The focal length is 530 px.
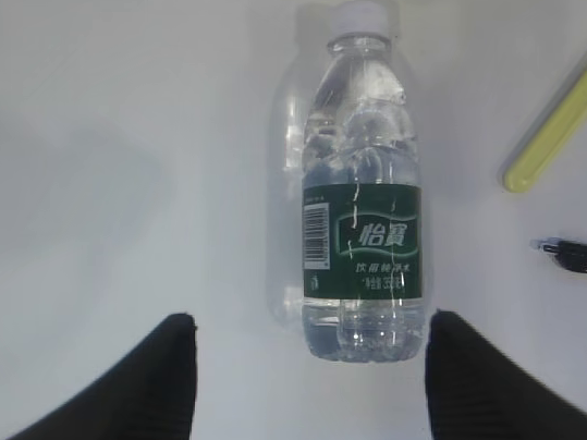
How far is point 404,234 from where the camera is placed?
9.83 inches

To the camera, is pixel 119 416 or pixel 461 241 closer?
pixel 119 416

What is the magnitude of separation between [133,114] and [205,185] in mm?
56

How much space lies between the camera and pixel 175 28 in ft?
1.003

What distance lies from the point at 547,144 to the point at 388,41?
0.367 feet

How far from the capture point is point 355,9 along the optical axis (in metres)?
0.269

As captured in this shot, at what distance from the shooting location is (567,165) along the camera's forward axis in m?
0.310

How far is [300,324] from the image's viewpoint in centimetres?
29.8

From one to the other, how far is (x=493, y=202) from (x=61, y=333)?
0.821 feet

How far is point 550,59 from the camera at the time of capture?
31.3 centimetres

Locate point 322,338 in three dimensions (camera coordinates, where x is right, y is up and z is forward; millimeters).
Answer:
(14, -55, 251)

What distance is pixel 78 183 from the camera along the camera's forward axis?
29.8 centimetres

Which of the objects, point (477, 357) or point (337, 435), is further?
point (337, 435)

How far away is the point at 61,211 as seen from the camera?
29.7cm

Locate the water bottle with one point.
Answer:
(361, 183)

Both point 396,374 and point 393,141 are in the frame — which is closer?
point 393,141

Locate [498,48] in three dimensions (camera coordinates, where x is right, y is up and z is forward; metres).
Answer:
(0.120, 0.101, 0.312)

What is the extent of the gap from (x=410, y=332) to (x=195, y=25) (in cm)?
20.5
